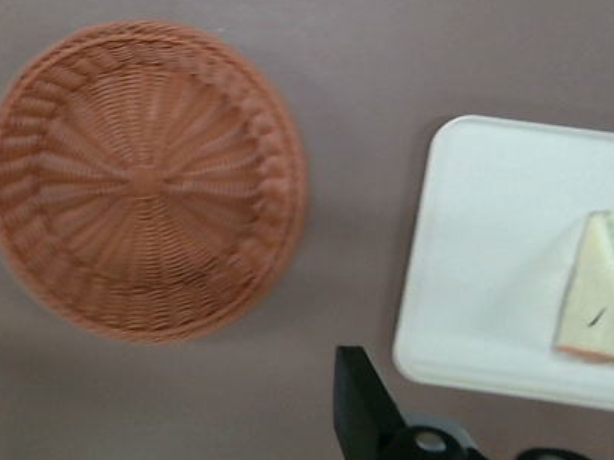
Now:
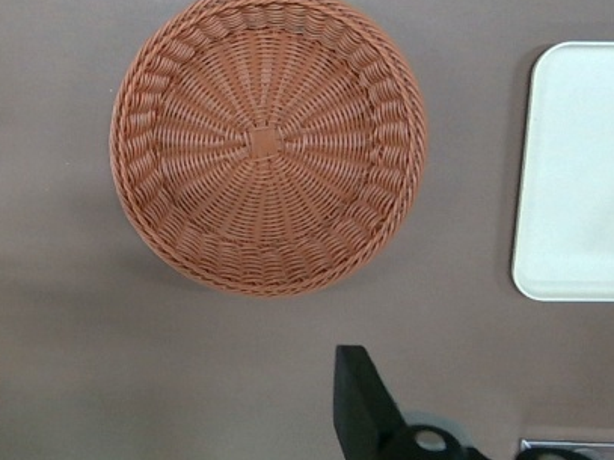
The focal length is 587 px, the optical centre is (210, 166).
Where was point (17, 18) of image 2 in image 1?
out of view
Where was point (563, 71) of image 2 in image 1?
[463, 145]
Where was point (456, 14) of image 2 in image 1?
[358, 73]
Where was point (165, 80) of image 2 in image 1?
[49, 105]
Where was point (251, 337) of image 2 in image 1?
[119, 379]
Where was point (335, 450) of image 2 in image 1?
out of view
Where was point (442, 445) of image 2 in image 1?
on the gripper
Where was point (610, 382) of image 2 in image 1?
out of view
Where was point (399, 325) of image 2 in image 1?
[272, 387]
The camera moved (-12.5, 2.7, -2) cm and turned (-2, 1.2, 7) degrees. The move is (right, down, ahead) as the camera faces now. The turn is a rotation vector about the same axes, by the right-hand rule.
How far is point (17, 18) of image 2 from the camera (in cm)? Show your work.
Match in image 1: out of view, so can't triangulate
Depth by eye: about 58.2 cm
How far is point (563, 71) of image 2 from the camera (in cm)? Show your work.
Match in image 1: (463, 145)
Lens distortion: small
Corrected for the turn = (463, 145) rotated by (2, -1.2, -7) degrees = (444, 95)
Parallax in x = 444 - 563 = -119 px
Pixels from centre = 444 - 210 = 234 px
Depth = (focal length * move right - pixels from centre * move ahead) / parallax = (587 * (-12.5) - 234 * (-2)) / (-119) = (-7337.5 - (-468)) / (-119) = -6869.5 / (-119) = 57.7 cm
